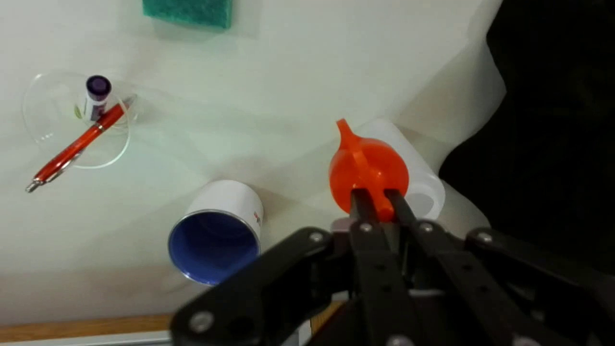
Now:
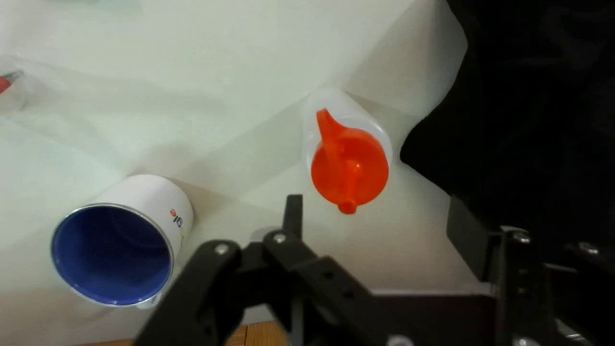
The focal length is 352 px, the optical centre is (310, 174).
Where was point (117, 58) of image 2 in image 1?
[214, 88]
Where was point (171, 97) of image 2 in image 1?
[254, 120]
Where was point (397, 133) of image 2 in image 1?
[434, 157]
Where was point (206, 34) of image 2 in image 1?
[288, 72]
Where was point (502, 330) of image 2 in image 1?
on the gripper
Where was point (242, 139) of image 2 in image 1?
[308, 155]
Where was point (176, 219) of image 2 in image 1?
[255, 216]
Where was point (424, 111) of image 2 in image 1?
[461, 139]
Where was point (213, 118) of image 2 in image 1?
[286, 138]
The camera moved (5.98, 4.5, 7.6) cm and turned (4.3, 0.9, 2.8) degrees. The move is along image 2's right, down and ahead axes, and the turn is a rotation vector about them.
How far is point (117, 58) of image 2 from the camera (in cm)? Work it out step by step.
In image 1: (214, 88)
Lens distortion: small
Without the rotation = (214, 88) rotated by (-4.3, -0.9, -2.8) degrees = (206, 120)
Shift in x = 206 - 117 = 89 px
Pixels from centre = 206 - 310 = -104 px
Depth = (focal length * move right - pixels from centre * move ahead) / shift = (352 * 5.98 - (-104) * 7.6) / 89 = (2104.96 - (-790.4)) / 89 = 2895.36 / 89 = 32.5 cm
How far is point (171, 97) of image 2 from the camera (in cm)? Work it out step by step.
In image 1: (254, 120)
Lens distortion: small
Without the rotation = (254, 120) rotated by (-4.3, -0.9, -2.8) degrees = (247, 150)
Shift in x = 247 - 171 = 76 px
Pixels from centre = 247 - 310 = -63 px
Depth = (focal length * move right - pixels from centre * move ahead) / shift = (352 * 5.98 - (-63) * 7.6) / 76 = (2104.96 - (-478.8)) / 76 = 2583.76 / 76 = 34.0 cm
